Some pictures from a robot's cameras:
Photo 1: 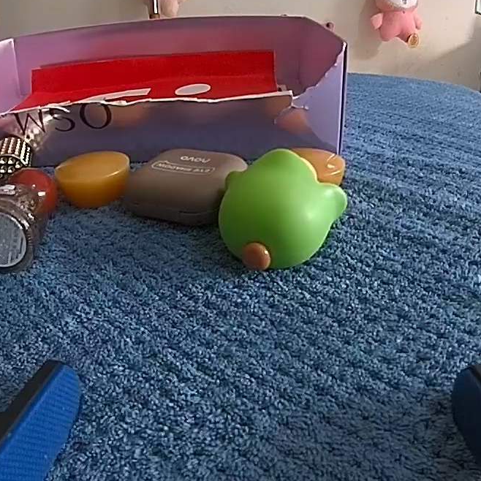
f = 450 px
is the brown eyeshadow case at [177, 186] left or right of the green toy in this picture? left
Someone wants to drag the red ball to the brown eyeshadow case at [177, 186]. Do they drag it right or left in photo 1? right
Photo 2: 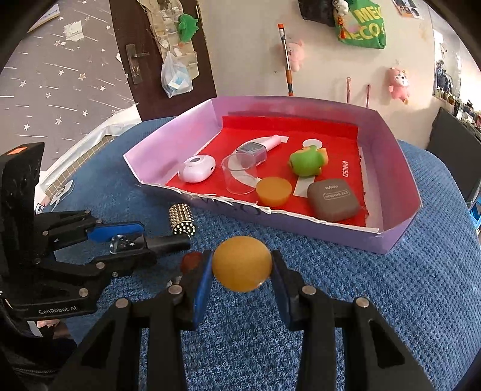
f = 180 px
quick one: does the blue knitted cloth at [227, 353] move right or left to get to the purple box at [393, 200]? right
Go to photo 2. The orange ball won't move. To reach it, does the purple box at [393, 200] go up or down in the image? down
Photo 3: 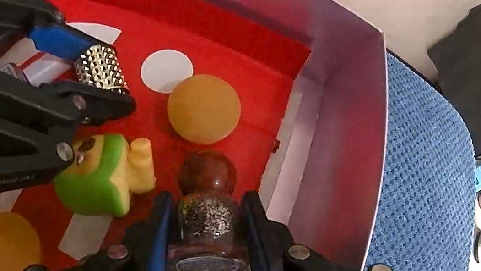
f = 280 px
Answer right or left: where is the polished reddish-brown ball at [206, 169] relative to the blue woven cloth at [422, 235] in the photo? left
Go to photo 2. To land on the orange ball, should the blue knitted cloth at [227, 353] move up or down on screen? up
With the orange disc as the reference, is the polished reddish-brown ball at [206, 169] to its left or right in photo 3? right
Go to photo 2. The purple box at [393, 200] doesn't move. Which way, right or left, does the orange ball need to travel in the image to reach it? right
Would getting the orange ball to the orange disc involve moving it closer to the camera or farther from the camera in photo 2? farther
